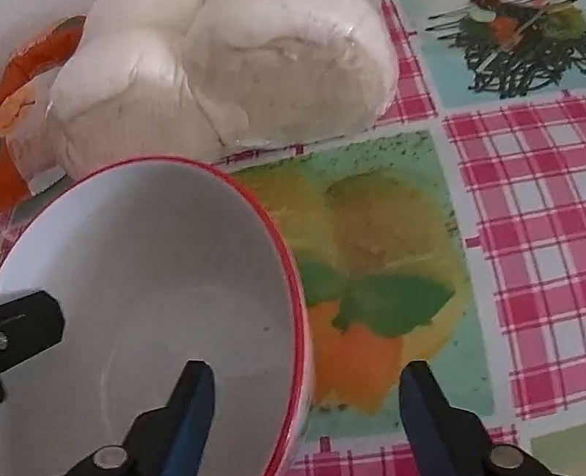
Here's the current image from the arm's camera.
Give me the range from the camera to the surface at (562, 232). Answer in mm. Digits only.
137
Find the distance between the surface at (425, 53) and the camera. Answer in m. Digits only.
0.198
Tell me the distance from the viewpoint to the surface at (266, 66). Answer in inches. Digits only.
5.6
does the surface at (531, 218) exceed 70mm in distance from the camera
yes
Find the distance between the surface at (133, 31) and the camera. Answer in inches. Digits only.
6.0
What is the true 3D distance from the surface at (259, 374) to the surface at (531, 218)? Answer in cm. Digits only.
10.9
